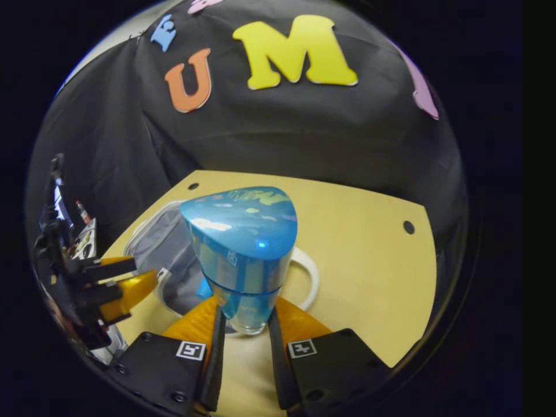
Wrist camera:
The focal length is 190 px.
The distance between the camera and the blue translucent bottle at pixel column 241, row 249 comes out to 5.5 cm.
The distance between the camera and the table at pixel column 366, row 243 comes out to 41.0 cm.
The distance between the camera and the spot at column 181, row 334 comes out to 6.8 cm.
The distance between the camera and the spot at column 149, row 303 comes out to 30.6 cm.
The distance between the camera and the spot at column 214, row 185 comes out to 70.9 cm.
